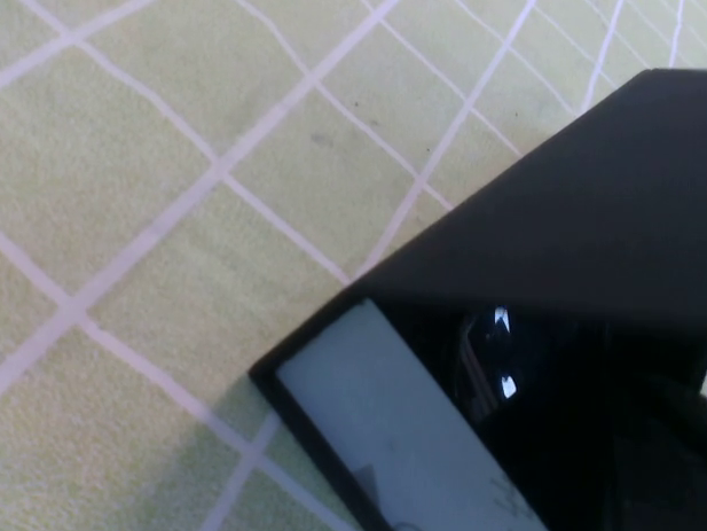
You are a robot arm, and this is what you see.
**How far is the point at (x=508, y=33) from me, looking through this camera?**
Approximately 0.26m

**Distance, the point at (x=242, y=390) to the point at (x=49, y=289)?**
Approximately 0.04m

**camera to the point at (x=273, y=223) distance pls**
Approximately 0.15m

